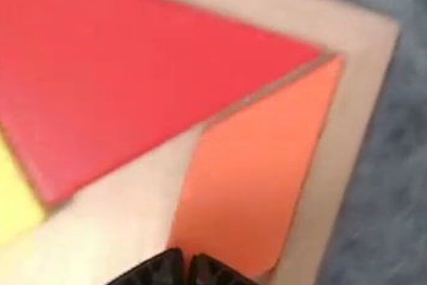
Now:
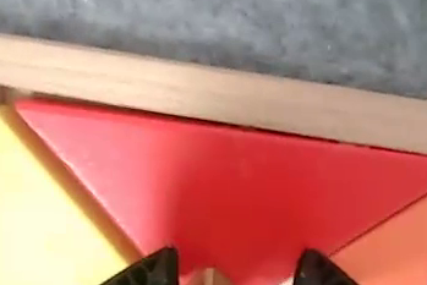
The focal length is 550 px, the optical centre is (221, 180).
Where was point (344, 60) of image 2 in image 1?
out of view
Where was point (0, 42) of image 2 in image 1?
out of view
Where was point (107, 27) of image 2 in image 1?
out of view
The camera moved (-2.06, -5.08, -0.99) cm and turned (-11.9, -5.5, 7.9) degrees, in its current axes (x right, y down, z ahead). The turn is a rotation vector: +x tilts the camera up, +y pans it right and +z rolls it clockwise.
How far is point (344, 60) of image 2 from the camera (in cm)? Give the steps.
Match in image 1: out of view, so can't triangulate
Estimated depth ≈ 12.2 cm
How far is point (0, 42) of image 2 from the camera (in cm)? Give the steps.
Match in image 1: out of view, so can't triangulate
Estimated depth ≈ 11.6 cm
